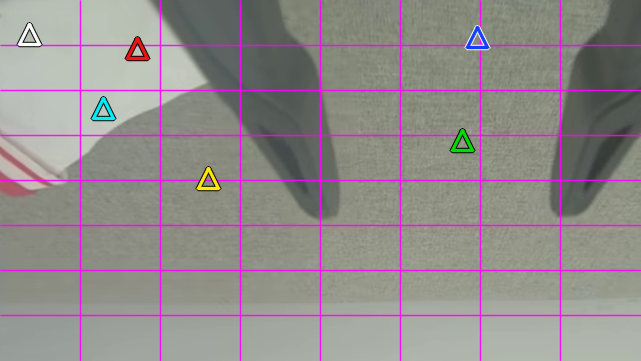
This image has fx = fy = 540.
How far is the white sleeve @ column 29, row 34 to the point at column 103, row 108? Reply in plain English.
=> About 0.043 m apart.
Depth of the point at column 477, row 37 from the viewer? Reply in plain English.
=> Maybe 0.208 m.
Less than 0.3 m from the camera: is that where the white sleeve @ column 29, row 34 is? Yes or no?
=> yes
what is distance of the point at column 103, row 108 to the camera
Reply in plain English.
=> About 0.233 m from the camera.
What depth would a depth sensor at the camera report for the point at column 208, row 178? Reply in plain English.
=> Estimated at 0.286 m.
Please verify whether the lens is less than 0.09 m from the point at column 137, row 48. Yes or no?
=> no
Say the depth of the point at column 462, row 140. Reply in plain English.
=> That's 0.252 m.
